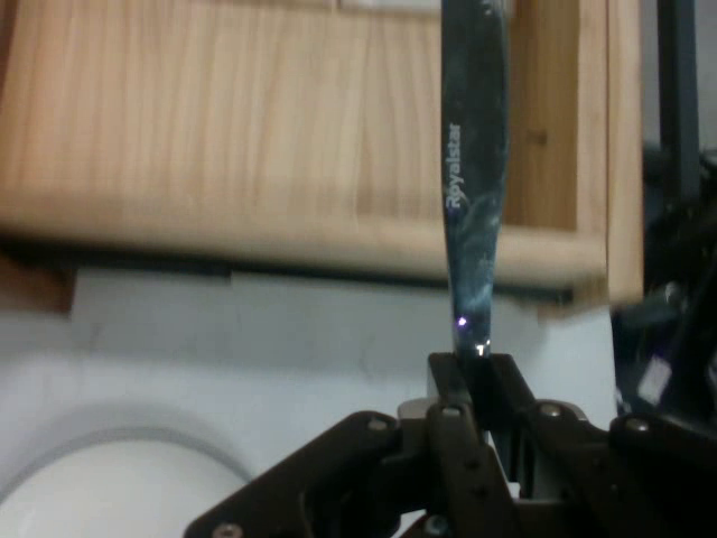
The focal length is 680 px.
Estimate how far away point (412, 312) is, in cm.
42.3
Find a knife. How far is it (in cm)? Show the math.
Pixel: (471, 201)
Edges: (443, 178), (505, 178)
Span in pixels = 505 − 443 = 62 px
Actual span ≈ 1.5 cm
Depth = focal length × actual span / span in pixels = 680 × 1.5 / 62 = 16.5 cm
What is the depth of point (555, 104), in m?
0.38
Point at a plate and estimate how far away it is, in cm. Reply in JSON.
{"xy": [91, 482], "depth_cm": 38.3}
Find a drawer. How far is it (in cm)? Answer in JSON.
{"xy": [223, 124], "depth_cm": 42.5}
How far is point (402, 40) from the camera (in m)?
0.44
